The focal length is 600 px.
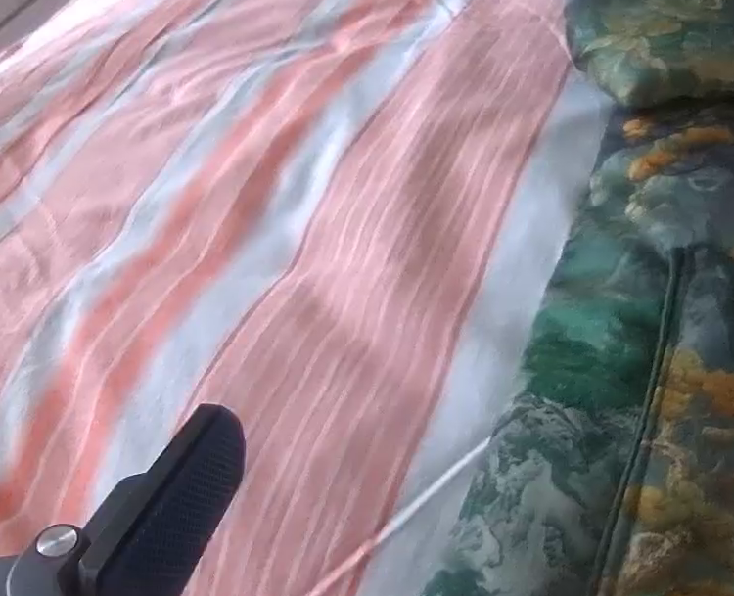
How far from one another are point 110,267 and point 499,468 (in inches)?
8.23

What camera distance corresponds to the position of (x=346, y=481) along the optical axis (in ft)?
0.59

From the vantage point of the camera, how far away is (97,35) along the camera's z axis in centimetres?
45.0

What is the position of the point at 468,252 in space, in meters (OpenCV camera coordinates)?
(0.037, -0.017, 0.221)

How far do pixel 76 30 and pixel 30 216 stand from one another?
26.9 centimetres

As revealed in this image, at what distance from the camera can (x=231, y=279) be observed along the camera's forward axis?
24.9cm

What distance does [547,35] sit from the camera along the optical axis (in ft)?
1.00

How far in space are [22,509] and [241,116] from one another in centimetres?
22.7

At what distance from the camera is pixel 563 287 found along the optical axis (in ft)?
0.57

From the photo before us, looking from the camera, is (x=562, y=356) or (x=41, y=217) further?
(x=41, y=217)

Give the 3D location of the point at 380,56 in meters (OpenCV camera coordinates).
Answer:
(0.004, -0.137, 0.326)

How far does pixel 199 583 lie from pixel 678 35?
0.27 metres

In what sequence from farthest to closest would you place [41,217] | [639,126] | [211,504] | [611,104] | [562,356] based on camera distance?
1. [41,217]
2. [611,104]
3. [639,126]
4. [562,356]
5. [211,504]

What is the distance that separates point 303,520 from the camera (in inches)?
6.99

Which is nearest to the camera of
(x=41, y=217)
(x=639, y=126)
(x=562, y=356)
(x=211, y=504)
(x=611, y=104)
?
(x=211, y=504)

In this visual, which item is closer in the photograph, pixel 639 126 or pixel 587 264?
pixel 587 264

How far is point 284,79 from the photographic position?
1.092 ft

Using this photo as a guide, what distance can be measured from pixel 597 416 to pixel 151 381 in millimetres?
165

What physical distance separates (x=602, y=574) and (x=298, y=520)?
3.68 inches

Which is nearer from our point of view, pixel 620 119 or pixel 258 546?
pixel 258 546

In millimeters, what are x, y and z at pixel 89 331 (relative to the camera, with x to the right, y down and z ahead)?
(-125, 17, 251)

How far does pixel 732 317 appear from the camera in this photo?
0.14 meters

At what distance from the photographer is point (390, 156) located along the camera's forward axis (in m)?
0.27
